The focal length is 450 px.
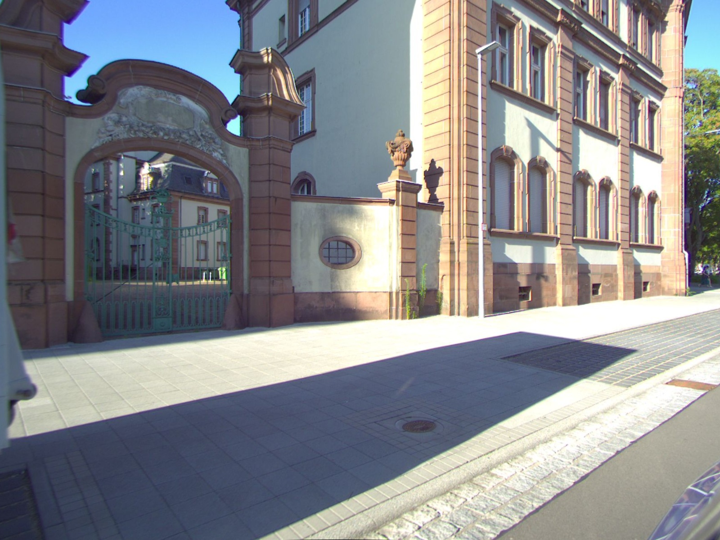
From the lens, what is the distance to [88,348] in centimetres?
722

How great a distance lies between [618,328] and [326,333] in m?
6.60

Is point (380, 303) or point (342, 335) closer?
point (342, 335)

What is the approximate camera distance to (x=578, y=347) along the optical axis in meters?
8.18

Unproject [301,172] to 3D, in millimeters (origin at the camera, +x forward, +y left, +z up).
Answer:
(18766, 2501, 3975)

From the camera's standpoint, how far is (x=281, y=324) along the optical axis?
10128 millimetres

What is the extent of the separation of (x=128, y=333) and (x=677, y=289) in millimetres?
24488

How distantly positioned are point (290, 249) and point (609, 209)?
15118 mm

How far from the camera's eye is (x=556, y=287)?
51.6 feet

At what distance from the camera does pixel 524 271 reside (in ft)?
47.9

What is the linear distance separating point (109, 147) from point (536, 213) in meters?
13.0

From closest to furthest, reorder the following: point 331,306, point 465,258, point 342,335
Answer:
point 342,335, point 331,306, point 465,258

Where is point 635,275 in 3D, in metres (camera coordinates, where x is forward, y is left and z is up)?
(19.82, -11.90, -0.21)

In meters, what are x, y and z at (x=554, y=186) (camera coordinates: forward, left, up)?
(15.88, -6.79, 2.83)

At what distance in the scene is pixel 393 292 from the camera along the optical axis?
11526 mm

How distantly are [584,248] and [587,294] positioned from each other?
171 cm

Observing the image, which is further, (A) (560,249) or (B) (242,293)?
(A) (560,249)

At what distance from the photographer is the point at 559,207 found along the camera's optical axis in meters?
16.1

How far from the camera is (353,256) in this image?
1157cm

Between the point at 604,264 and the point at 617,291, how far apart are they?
161 centimetres

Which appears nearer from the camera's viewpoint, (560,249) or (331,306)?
(331,306)

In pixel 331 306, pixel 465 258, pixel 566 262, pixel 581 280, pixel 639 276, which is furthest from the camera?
pixel 639 276

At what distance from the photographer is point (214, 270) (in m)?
9.85
